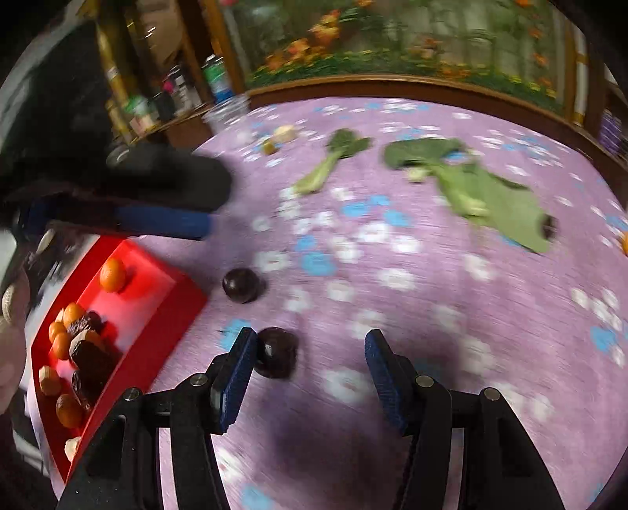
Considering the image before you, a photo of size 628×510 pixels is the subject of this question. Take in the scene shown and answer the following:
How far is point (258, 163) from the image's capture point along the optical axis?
0.999ft

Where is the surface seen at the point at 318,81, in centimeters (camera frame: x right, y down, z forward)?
(3.7, -90.7, 89.4)

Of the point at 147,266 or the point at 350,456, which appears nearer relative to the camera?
the point at 350,456

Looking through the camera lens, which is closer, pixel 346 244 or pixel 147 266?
pixel 346 244

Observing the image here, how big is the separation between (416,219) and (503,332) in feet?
0.369

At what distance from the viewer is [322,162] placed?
0.258 meters

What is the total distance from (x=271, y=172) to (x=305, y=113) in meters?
0.259

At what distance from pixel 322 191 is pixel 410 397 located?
0.205 metres

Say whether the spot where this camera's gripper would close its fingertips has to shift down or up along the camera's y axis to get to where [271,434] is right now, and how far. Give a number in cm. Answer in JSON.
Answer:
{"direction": "down", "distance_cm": 5.4}

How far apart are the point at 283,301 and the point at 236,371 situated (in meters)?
0.081

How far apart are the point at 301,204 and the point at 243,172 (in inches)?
5.09

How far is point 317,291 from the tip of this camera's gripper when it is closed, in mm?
38

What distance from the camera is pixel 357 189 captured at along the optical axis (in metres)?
0.222

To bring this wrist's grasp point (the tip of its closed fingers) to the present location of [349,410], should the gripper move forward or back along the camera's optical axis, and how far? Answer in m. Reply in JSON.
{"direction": "back", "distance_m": 0.019}

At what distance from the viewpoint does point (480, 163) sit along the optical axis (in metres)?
0.227

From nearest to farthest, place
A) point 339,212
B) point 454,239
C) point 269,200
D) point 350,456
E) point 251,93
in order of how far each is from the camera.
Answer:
point 350,456 → point 454,239 → point 339,212 → point 269,200 → point 251,93

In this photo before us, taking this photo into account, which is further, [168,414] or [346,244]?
[346,244]

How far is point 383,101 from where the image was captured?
15.95 inches

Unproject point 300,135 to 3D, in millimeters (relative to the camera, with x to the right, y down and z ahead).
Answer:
(-17, -216, 343)

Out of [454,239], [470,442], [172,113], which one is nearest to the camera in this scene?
[470,442]

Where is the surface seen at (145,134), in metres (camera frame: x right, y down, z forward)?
(-1.268, -1.043, 1.301)

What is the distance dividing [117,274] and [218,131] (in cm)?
29.1

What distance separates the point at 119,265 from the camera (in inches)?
7.86

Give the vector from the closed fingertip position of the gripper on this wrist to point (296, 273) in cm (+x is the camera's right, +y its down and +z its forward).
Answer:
(-1.1, -3.5, 4.4)

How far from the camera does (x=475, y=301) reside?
13.0 cm

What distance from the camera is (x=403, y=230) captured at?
17.8 centimetres

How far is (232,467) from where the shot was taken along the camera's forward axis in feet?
0.321
